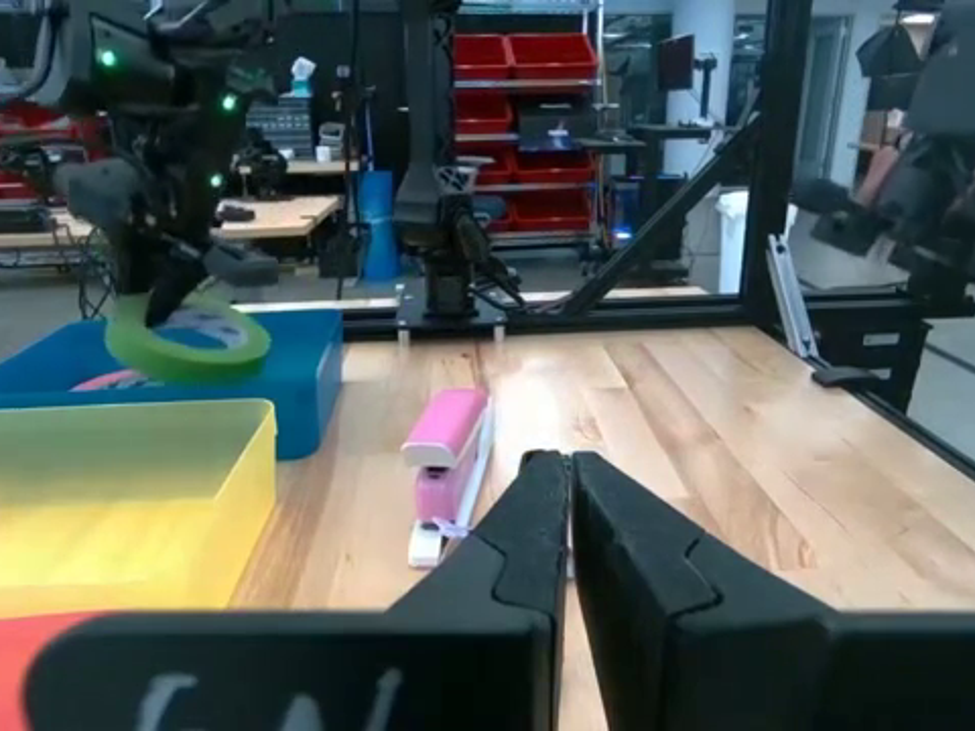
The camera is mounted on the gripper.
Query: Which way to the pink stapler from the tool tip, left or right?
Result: left
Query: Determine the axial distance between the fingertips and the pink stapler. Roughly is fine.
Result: roughly 21 centimeters
